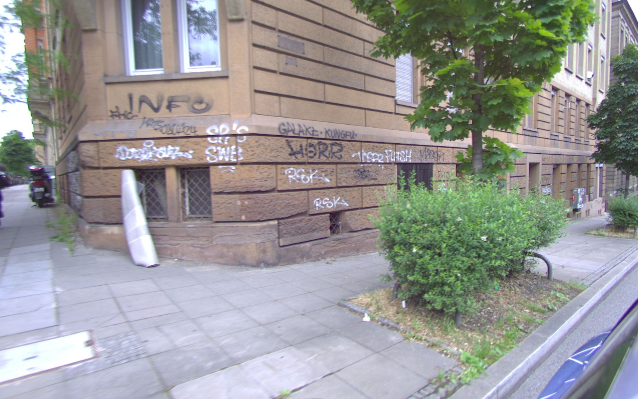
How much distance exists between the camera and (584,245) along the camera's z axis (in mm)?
8517

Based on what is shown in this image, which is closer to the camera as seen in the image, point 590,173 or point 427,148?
point 427,148

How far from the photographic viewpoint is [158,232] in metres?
5.38

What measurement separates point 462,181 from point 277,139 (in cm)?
290

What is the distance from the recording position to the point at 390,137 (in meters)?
7.29

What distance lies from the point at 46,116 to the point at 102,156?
6.94ft

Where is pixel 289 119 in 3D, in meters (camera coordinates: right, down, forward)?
(-0.42, -1.23, 5.56)

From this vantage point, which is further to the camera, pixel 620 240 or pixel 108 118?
pixel 620 240

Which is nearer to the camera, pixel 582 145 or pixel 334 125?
pixel 334 125

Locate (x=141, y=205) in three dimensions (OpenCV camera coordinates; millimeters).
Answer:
(-2949, 163, 5604)

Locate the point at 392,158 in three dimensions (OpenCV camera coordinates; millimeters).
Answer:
(1725, -796, 7323)

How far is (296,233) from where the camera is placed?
569 centimetres

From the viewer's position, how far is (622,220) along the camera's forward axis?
11331 mm

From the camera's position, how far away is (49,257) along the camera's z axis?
4.92 metres

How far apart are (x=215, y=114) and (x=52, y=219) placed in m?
6.10

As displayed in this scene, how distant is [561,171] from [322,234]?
1574 centimetres

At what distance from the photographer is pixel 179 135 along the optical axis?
527 cm

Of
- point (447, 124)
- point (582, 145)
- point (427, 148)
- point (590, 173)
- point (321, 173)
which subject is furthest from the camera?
point (590, 173)

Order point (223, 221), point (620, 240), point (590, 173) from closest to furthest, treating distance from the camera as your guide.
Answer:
point (223, 221) < point (620, 240) < point (590, 173)

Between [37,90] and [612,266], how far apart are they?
10726 millimetres

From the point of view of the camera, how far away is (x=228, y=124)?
5150 millimetres

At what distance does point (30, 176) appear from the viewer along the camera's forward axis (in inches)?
428

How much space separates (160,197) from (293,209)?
2.34 m
